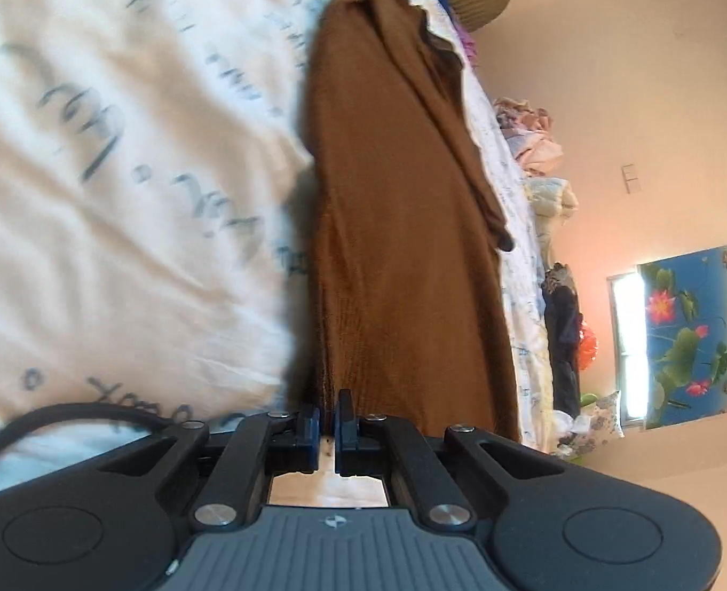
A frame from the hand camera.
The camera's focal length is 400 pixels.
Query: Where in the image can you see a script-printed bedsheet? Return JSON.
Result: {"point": [72, 161]}
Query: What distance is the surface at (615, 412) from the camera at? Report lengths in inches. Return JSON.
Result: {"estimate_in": 89.6}
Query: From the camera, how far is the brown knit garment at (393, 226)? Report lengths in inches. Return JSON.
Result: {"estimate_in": 9.2}
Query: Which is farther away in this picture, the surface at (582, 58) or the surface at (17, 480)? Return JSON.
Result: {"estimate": "surface at (582, 58)"}
